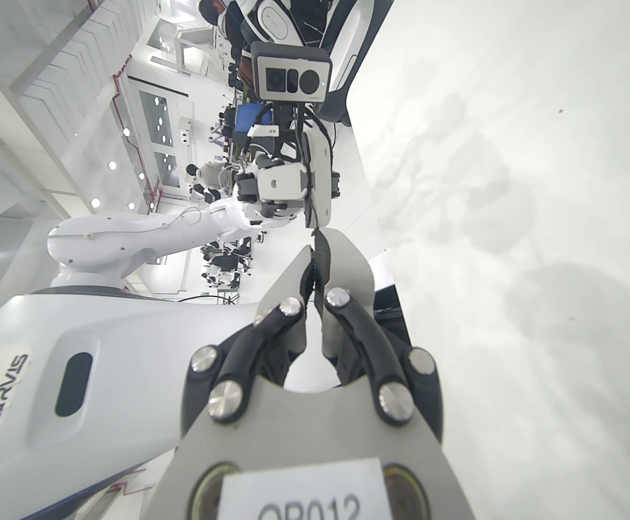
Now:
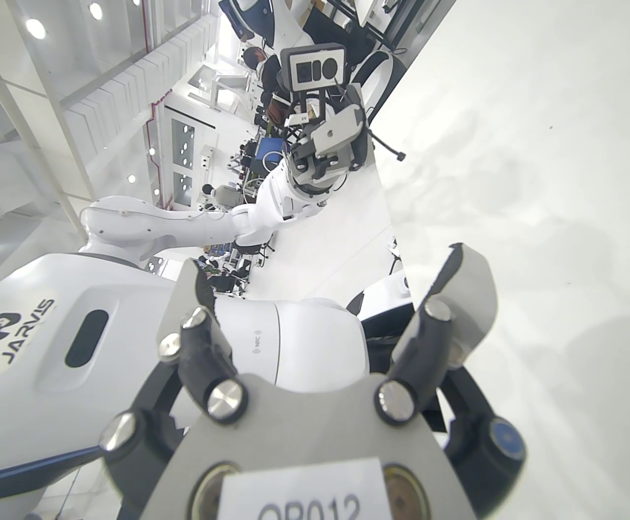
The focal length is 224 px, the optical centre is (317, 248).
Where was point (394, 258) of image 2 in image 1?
hidden
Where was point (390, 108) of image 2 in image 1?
[368, 73]
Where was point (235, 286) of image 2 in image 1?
[239, 264]
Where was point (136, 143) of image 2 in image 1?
[107, 125]
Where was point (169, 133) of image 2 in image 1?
[140, 108]
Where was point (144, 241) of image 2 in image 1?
[121, 260]
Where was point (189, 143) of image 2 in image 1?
[164, 117]
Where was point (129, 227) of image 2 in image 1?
[99, 250]
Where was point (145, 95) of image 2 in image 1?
[103, 66]
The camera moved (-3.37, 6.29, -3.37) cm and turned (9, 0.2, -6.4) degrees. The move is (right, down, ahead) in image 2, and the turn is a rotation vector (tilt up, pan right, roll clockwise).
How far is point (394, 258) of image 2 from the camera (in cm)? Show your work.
Match in image 1: hidden, so can't triangulate
Estimated depth ≈ 130.9 cm
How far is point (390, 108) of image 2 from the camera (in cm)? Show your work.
Match in image 1: (368, 73)
Lens distortion: small
With the camera's turn undone = (368, 73) rotated by (-9, -0.2, 6.4) degrees = (378, 130)
Parallax in y = 130 - 108 = 22 px
Pixels from centre = 130 - 248 = -118 px
Depth = (focal length × move down - pixels from centre × move ahead) / parallax = (224 × 6.29 - (-118) × (-3.37)) / 22 = (1408.96 - 397.66) / 22 = 1011.3 / 22 = 46.0 cm
